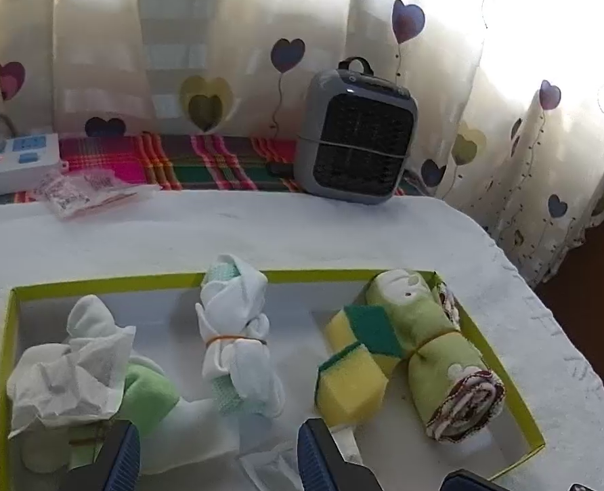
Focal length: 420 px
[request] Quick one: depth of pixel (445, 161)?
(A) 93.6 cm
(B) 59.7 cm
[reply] (B) 59.7 cm
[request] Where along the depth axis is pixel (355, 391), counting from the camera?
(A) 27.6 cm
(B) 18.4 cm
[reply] (B) 18.4 cm
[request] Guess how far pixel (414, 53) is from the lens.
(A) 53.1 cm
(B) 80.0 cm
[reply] (A) 53.1 cm
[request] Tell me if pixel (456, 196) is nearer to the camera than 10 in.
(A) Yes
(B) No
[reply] (B) No
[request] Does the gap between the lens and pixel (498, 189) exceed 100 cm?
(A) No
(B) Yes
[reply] (A) No
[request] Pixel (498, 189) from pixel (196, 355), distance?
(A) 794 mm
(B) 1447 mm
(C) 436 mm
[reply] (A) 794 mm
